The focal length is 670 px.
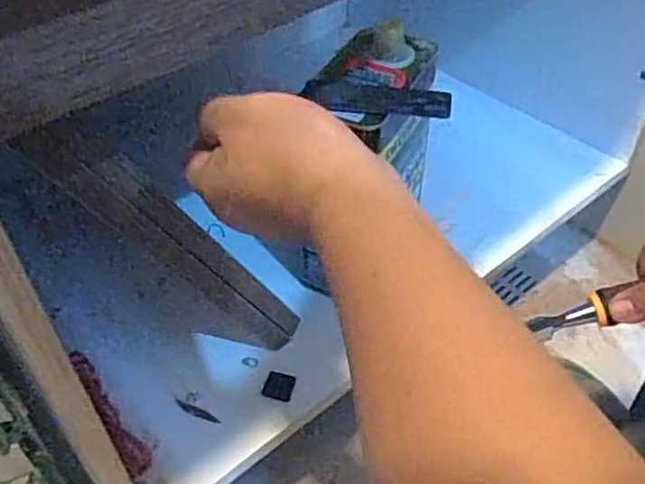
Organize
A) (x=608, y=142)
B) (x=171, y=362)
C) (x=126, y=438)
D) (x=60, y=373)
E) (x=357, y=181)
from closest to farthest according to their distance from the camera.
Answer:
1. (x=357, y=181)
2. (x=60, y=373)
3. (x=126, y=438)
4. (x=171, y=362)
5. (x=608, y=142)

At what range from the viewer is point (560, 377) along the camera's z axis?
22.9 cm

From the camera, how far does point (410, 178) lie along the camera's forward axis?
29.15 inches

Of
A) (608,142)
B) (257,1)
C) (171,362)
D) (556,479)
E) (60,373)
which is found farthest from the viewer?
(608,142)

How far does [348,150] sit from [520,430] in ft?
0.491

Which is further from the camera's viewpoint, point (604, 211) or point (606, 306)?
point (604, 211)

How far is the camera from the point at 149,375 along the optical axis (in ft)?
2.245

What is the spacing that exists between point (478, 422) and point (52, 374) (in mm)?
300

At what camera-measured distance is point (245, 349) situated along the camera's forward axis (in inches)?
28.41

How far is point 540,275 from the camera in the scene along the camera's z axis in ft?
3.369

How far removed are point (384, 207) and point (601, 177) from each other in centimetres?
76.2

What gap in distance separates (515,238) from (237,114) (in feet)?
1.953

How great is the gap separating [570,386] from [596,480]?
0.047m

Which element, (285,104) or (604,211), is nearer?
(285,104)

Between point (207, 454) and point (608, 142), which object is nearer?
point (207, 454)

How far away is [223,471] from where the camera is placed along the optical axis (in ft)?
2.071

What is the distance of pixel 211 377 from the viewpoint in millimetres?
696

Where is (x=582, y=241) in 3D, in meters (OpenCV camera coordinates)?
(0.414, -0.001, 1.060)

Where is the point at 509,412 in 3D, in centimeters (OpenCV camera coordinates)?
(5.7, 5.2, 20.3)

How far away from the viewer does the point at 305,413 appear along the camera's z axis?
2.203 ft

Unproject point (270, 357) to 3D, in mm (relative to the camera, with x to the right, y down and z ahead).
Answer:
(-56, 123, 711)

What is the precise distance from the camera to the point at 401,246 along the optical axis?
0.856 feet

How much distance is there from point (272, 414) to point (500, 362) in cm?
47.5
